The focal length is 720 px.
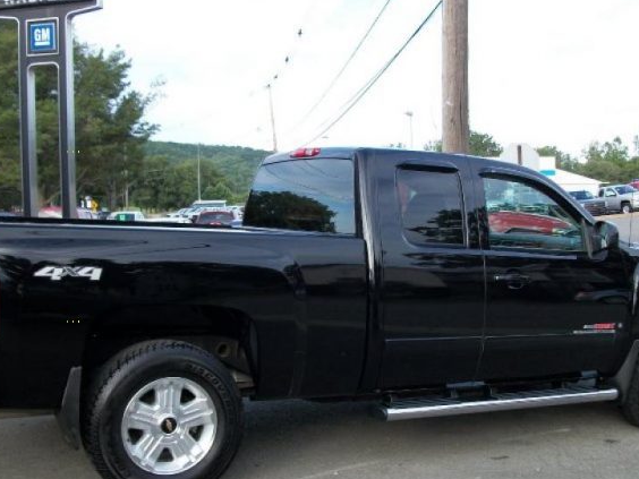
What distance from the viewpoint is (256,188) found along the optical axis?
223 inches

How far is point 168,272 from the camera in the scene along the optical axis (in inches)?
154

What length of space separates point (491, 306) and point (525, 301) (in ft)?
0.90

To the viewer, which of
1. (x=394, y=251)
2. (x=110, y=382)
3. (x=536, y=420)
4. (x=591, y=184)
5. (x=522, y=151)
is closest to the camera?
(x=110, y=382)

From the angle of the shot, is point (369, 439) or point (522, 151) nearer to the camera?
point (369, 439)

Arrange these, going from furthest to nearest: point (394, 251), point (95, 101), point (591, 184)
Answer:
point (591, 184) > point (95, 101) > point (394, 251)

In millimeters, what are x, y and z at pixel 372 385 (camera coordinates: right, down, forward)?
(331, 921, 4521)

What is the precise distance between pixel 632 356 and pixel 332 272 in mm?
2491

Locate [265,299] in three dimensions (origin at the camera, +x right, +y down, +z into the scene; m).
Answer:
(-0.31, 0.35, 4.11)

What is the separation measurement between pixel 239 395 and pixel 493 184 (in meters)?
2.28

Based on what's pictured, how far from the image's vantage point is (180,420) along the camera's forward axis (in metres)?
3.95

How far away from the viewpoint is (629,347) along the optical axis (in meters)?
5.24

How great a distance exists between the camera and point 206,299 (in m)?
3.99

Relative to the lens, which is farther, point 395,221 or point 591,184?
point 591,184

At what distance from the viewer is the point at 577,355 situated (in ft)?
16.7

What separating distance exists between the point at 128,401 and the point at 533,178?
3.15 metres

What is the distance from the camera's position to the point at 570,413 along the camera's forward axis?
586 centimetres

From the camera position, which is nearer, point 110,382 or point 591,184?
point 110,382

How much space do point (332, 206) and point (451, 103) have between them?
699cm

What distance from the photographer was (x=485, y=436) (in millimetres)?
5248

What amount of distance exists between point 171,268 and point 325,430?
2091 mm

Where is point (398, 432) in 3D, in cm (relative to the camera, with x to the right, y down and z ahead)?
(58, 143, 531)

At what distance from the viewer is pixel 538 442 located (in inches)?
202
